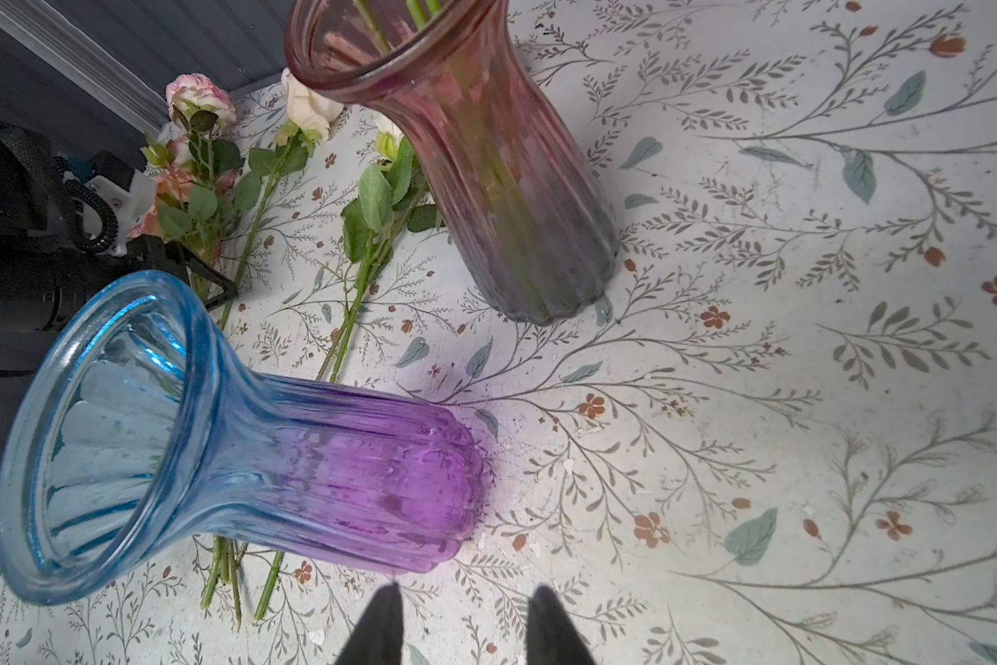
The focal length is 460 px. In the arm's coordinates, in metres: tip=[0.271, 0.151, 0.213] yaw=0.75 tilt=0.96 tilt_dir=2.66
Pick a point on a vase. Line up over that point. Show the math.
Vase: at (124, 383)
Spot straight below the gripper: (611, 582)
Gap right in the picture: about -0.149 m
Gap up in the picture: about 0.072 m
Picture right, in the arm's axes = (cos(yaw), sin(yaw)) = (cos(0.75), sin(0.75)) = (0.732, 0.682)
Picture up, in the arm's axes = (-sin(yaw), cos(yaw)) = (-0.682, 0.732)
Move = gap right * picture right + gap up * picture up = -0.149 * (0.732, 0.682) + 0.072 * (-0.682, 0.732) = (-0.158, -0.049) m
Target = tip + move = (0.271, 0.151) + (-0.158, -0.049) = (0.113, 0.102) m
Distance to move = sqrt((-0.158)^2 + (-0.049)^2) = 0.165 m
Lined up before the move (within 0.02 m)? 0.165 >= 0.02, so no
